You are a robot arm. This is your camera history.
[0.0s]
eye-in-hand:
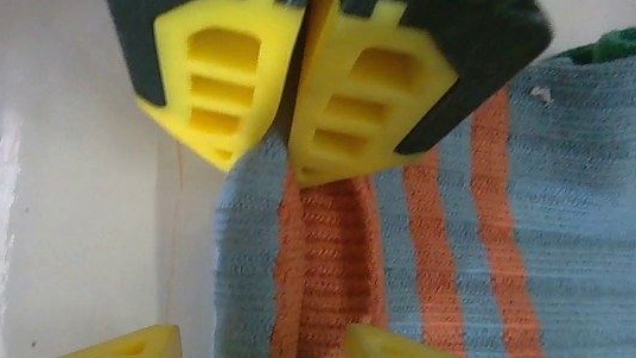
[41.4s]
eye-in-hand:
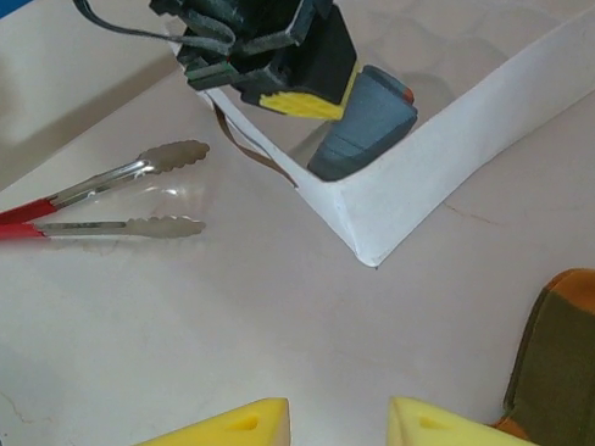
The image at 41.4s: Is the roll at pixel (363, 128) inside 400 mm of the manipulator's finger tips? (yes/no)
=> yes
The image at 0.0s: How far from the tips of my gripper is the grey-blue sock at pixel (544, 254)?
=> It measures 90 mm.
